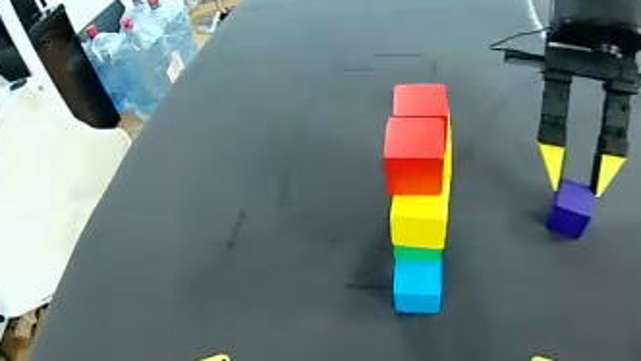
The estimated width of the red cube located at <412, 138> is 2.9 cm.
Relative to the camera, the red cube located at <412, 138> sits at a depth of 20.4 cm.
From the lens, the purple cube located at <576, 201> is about 28.2 cm away.
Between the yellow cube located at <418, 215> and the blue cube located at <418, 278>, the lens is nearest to the yellow cube.
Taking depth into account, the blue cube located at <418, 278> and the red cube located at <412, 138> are 9.4 cm apart.
